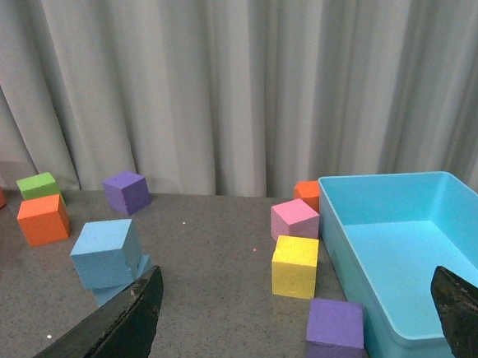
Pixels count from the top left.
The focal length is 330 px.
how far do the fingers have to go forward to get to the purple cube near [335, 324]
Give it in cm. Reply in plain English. Looks like 16.1 cm.
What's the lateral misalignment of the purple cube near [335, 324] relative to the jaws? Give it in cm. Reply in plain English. Just about 6.8 cm right.
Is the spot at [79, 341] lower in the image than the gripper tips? Yes.
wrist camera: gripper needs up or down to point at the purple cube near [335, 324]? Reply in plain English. The answer is down.
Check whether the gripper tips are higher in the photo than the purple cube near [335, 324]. Yes.
